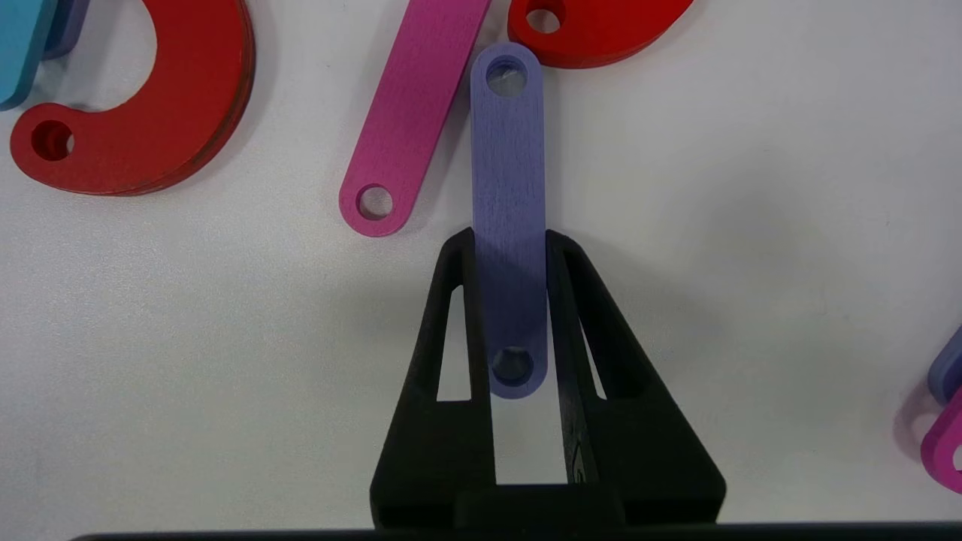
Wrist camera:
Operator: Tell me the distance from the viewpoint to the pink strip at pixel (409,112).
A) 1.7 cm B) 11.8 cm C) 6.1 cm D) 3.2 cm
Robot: B
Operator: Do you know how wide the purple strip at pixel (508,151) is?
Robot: 1.6 cm
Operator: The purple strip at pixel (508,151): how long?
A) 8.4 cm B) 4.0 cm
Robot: A
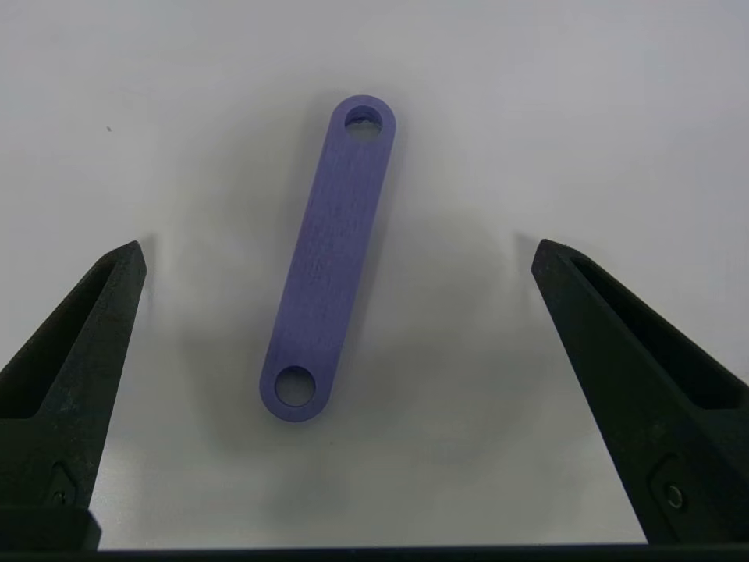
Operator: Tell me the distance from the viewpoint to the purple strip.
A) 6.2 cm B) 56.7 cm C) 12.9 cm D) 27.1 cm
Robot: C
